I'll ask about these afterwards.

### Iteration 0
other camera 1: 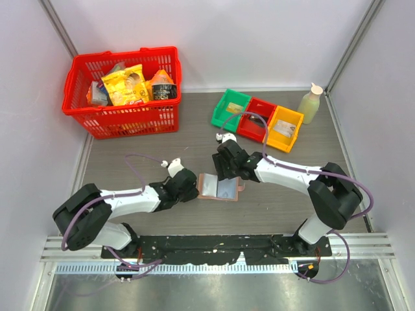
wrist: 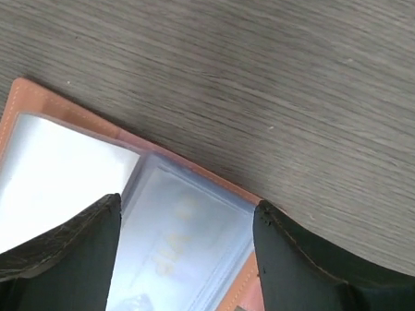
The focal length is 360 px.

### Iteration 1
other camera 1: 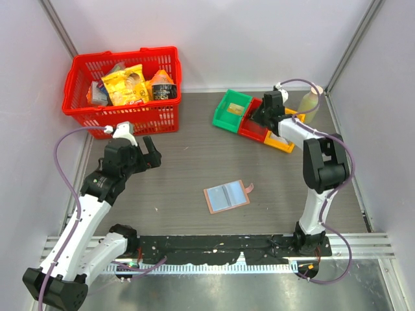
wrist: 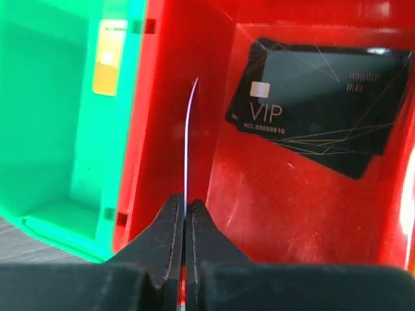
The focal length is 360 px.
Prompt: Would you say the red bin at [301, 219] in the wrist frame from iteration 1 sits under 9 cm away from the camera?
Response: no

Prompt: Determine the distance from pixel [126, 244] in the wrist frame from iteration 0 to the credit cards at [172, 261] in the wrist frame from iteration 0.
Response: Approximately 2.6 cm.

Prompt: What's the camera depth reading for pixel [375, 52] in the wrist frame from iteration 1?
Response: It's 18.5 cm away.

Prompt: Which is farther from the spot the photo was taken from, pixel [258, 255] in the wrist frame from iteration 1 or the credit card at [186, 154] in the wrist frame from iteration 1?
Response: Pixel [258, 255] in the wrist frame from iteration 1 is the more distant one.

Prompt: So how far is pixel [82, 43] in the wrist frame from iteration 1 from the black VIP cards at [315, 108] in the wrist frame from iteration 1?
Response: Roughly 17.0 cm in a straight line.

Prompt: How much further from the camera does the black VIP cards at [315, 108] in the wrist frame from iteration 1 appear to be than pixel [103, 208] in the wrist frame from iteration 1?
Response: Estimated 2.9 cm.

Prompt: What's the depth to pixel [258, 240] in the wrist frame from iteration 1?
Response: Roughly 21.2 cm from the viewpoint.

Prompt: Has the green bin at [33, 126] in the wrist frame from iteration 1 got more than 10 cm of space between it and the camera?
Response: yes

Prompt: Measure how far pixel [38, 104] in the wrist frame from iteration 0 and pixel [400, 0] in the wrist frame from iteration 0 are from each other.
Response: Estimated: 18.2 cm.

